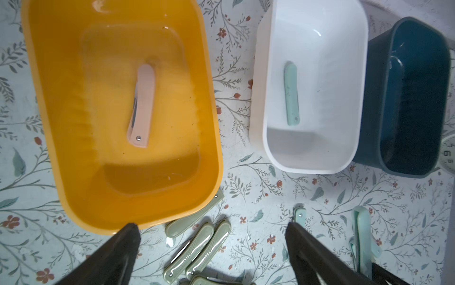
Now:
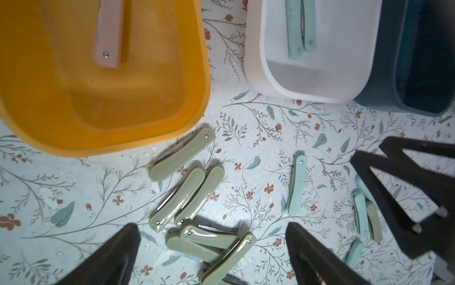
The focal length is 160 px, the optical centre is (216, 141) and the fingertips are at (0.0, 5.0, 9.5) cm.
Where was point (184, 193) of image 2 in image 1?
[195, 247]
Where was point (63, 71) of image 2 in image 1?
[101, 148]
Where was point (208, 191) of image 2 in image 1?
[216, 244]
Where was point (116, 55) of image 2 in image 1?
[146, 138]
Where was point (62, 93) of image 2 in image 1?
[99, 168]
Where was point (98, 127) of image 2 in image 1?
[125, 192]
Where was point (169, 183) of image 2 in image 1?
[182, 237]
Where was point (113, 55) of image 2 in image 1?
[144, 139]
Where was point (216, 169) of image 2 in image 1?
[224, 225]
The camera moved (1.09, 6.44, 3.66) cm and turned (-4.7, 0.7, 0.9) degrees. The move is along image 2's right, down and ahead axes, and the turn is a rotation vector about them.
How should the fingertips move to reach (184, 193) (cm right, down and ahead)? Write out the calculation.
Same point in image 1: (195, 247)
Lens distortion: small, but non-square pixels can throw off triangulation
Depth by eye ≈ 21.7 cm
Right of the camera ≈ -4.4 cm
Down from the camera ≈ 6.6 cm
Offset = (right, down, depth) - fingertips = (-4.4, 6.6, 21.7) - (0.0, 5.0, 9.5) = (-4.4, 1.6, 12.2) cm
Between the fingers? no
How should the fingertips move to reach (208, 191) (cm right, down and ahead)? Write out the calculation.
Same point in image 1: (216, 244)
Lens distortion: small, but non-square pixels can throw off triangulation
Depth by eye ≈ 22.6 cm
Right of the camera ≈ -1.2 cm
Down from the camera ≈ 6.6 cm
Offset = (right, down, depth) - fingertips = (-1.2, 6.6, 22.6) - (0.0, 5.0, 9.5) = (-1.2, 1.6, 13.1) cm
Between the fingers? no
